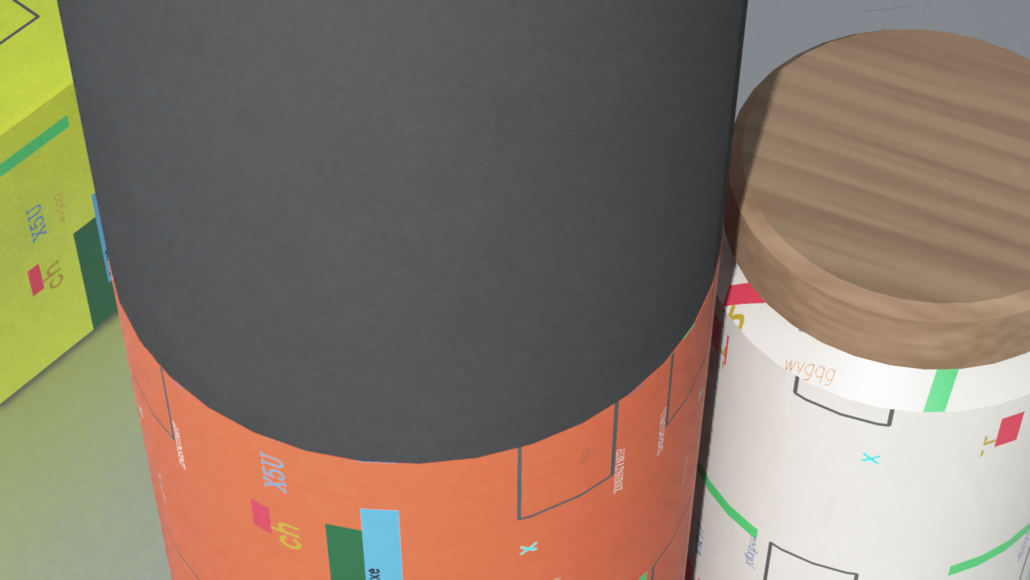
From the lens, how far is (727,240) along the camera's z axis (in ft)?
1.188

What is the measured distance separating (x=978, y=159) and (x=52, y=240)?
216mm

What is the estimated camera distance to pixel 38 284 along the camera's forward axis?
49.7 cm

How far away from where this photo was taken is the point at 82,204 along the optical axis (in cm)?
49.4

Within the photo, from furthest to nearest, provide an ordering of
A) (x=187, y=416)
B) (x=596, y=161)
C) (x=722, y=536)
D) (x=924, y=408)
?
(x=722, y=536)
(x=924, y=408)
(x=187, y=416)
(x=596, y=161)

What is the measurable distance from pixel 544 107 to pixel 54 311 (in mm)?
264

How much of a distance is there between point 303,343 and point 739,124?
96 mm

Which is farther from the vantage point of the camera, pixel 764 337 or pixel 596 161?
pixel 764 337

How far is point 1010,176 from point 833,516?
6.2 centimetres

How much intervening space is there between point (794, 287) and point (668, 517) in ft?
0.136

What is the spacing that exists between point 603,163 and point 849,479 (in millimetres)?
108

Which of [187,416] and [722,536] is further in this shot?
[722,536]

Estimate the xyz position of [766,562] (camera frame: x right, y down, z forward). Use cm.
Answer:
(4.2, 4.6, 39.4)

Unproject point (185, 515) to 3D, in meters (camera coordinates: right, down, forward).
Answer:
(-0.049, 0.034, 0.350)

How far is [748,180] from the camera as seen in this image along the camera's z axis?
353mm

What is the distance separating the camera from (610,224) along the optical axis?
287 mm

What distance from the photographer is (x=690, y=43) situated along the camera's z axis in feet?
0.901

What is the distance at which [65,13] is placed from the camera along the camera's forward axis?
283 mm

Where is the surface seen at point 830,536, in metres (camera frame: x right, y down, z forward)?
(0.051, 0.040, 0.380)

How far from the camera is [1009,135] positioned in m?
0.359

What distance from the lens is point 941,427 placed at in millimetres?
353

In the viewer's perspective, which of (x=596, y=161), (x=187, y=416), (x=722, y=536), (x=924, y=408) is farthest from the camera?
(x=722, y=536)
